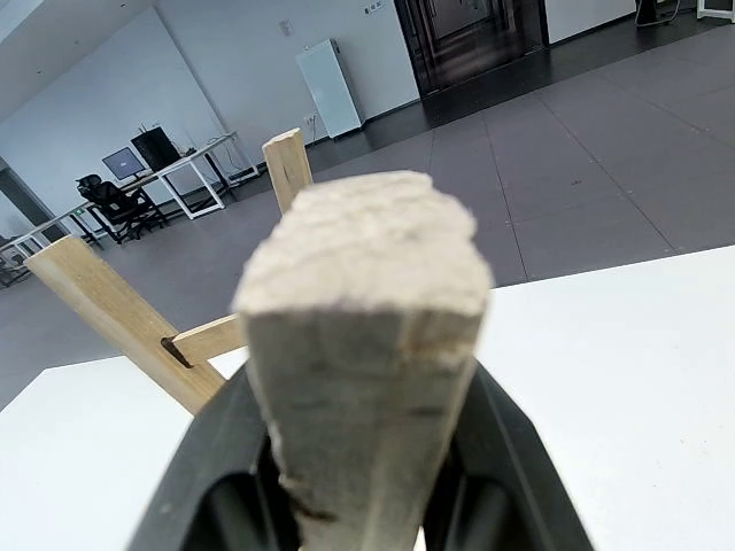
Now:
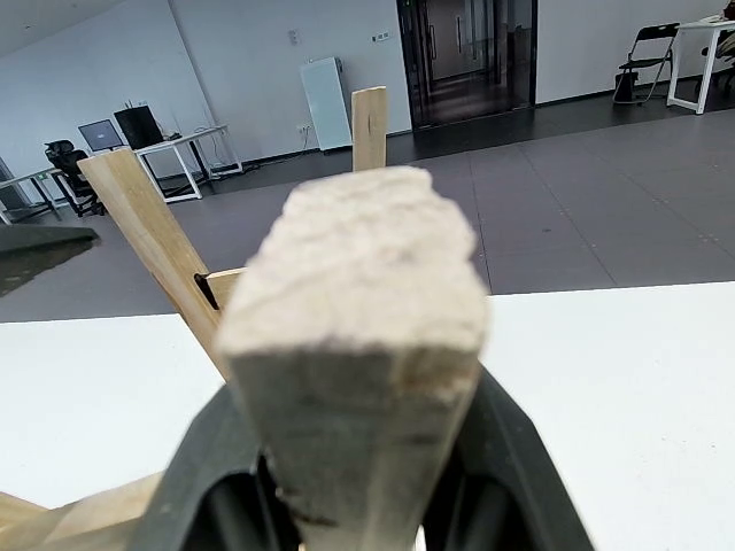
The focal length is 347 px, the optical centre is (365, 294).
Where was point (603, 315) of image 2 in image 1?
[618, 303]
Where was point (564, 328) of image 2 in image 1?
[575, 324]
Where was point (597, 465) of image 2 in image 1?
[611, 482]
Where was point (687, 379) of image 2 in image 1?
[712, 372]
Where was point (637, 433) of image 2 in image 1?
[655, 441]
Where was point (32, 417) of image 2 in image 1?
[86, 462]
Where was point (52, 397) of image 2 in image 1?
[101, 441]
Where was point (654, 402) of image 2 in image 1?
[674, 403]
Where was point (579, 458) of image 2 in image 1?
[591, 475]
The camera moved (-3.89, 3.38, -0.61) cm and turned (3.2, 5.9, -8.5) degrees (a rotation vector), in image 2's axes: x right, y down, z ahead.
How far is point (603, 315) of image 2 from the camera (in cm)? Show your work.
Same point in image 1: (618, 303)
Lens distortion: small
Corrected for the turn = (618, 303) rotated by (-3.2, -5.9, 8.5) degrees = (563, 354)
Parallax in x = 563 - 603 = -40 px
Pixels from centre = 563 - 365 = 198 px
Depth = (focal length * move right - pixels from centre * move ahead) / parallax = (347 * (-3.89) - 198 * (-0.61)) / (-40) = (-1349.83 - (-120.78)) / (-40) = -1229.05 / (-40) = 30.7 cm
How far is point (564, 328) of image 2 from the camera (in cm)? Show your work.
Same point in image 1: (575, 324)
Lens distortion: small
Corrected for the turn = (575, 324) rotated by (-3.2, -5.9, 8.5) degrees = (523, 368)
Parallax in x = 523 - 564 = -41 px
Pixels from centre = 523 - 365 = 158 px
Depth = (focal length * move right - pixels from centre * move ahead) / parallax = (347 * (-3.89) - 158 * (-0.61)) / (-41) = (-1349.83 - (-96.38)) / (-41) = -1253.45 / (-41) = 30.6 cm
